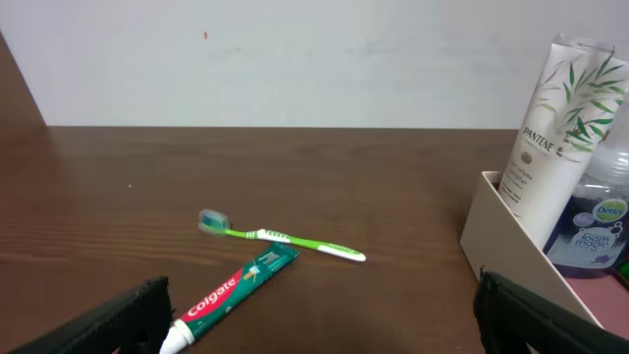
Sideways move to line up with the toothbrush, please. Measure in cm. Use signs: + is right.
=> -11.6
How distant is the bottle near (586,245) from the gripper fingertips in cm?
=> 30.6
How far is the tube near (582,88) from the end of the gripper fingers in cm?
=> 22.9
How far is it from the fingertips to the toothpaste near (189,328) in cm?
=> 19.8
